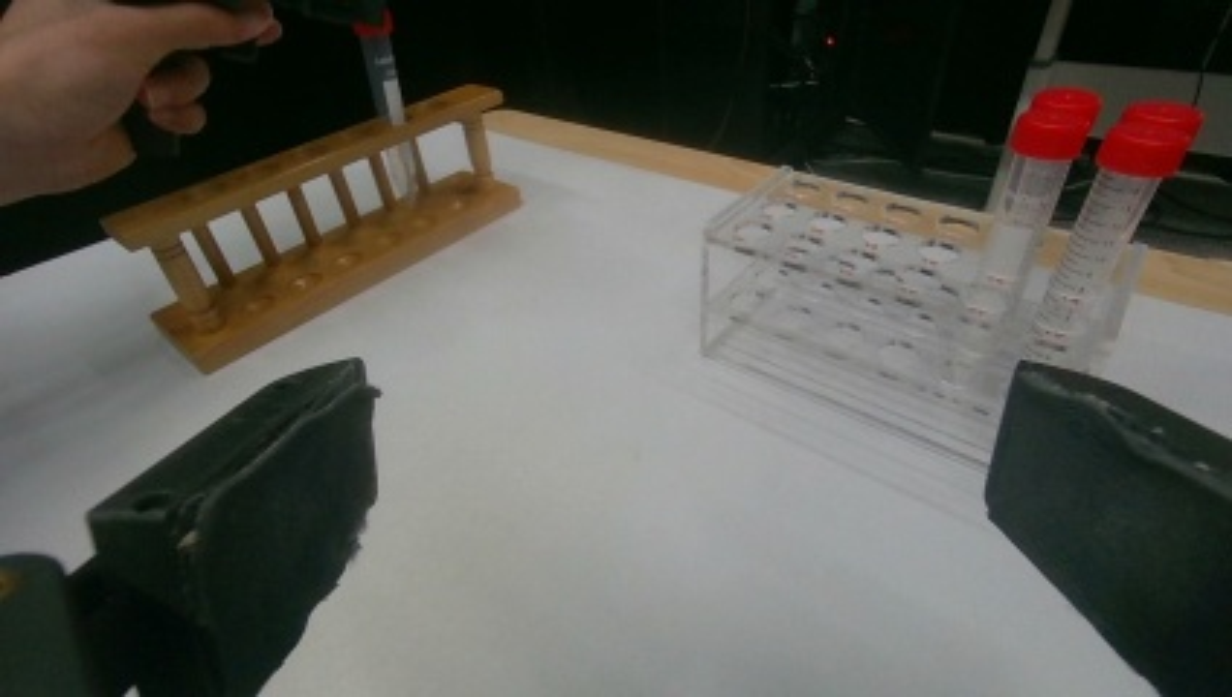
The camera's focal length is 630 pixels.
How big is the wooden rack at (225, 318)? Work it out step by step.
Physical size ≈ 21.8 cm
Opposite edges: (173, 289), (492, 171)
Size in pixels = sqrt((492 - 173)^2 + (289 - 171)^2) = 340 px
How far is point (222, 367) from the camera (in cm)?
34.8
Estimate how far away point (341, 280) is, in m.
0.386
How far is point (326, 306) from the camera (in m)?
0.384
